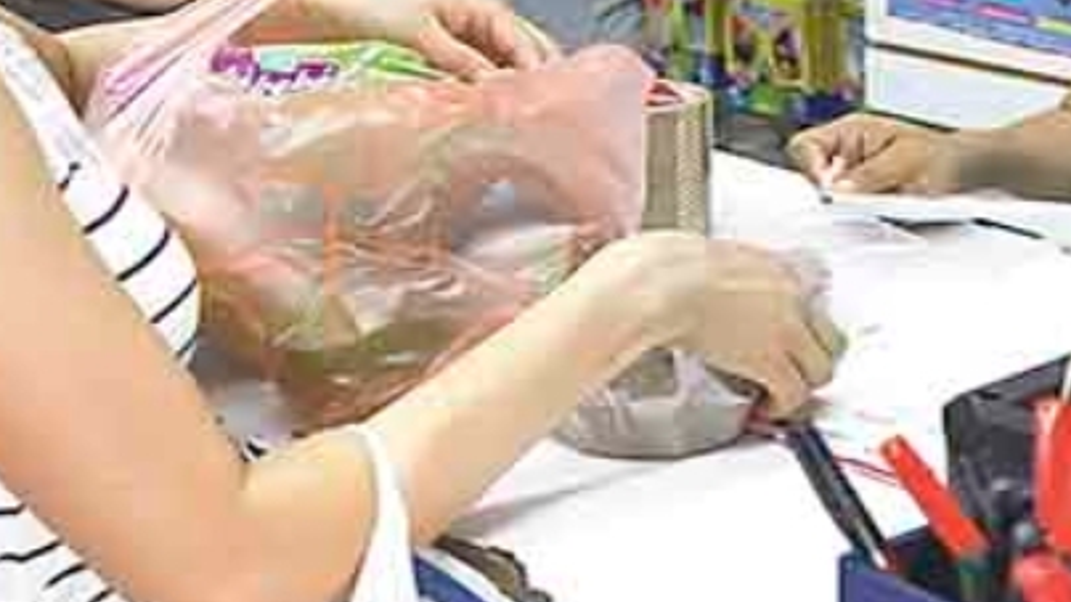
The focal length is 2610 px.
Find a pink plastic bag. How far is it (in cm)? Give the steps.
Position in the image: (372, 200)
Endpoints: (123, 176), (640, 213)
Size in the image = √((640 - 123)² + (213 - 176)²) = 518 px
Actual size ≈ 25.7 cm
Depth = focal length · actual size / size in the image = 2610 · 25.7 / 518 = 129.5 cm
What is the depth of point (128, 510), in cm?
106.0
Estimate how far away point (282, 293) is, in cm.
128.7
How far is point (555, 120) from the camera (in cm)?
135.0
